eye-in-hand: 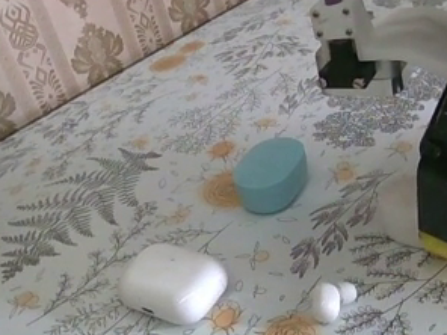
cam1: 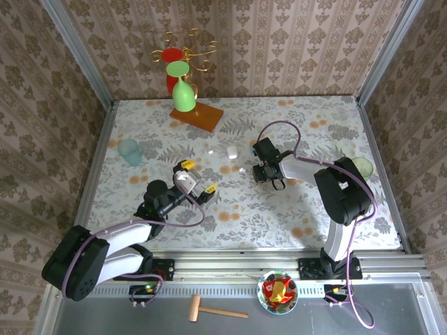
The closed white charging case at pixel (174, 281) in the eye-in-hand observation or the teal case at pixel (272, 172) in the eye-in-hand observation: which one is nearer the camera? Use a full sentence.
Measured from the camera, the closer of the closed white charging case at pixel (174, 281) in the eye-in-hand observation and the teal case at pixel (272, 172) in the eye-in-hand observation is the closed white charging case.

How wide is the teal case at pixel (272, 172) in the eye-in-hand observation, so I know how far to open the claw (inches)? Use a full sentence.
Edge to edge, the teal case at pixel (272, 172) in the eye-in-hand observation spans 2.0 inches.

